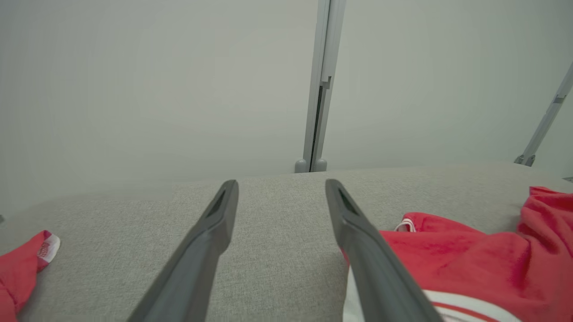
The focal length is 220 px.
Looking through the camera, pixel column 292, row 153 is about 73 cm away.
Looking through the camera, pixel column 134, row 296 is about 18 cm away.
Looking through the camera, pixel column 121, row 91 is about 54 cm away.
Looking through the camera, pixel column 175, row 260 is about 6 cm away.
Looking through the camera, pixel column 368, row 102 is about 69 cm away.
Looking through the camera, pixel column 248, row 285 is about 20 cm away.
